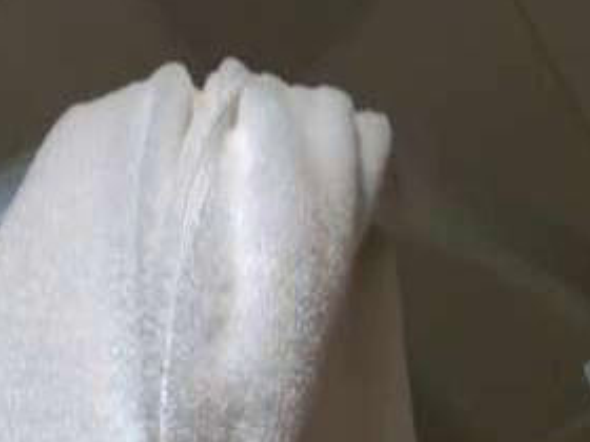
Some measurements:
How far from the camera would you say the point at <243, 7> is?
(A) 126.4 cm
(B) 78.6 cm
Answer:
B
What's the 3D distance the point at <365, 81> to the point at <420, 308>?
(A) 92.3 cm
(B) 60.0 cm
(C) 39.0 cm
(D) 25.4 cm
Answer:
D
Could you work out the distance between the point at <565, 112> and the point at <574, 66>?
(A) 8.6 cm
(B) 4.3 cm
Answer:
B
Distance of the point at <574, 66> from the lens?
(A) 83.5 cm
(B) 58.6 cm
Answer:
A
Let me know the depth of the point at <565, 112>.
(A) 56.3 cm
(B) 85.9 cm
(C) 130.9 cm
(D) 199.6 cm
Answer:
B
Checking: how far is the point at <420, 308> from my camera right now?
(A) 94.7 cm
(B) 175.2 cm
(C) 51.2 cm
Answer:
A
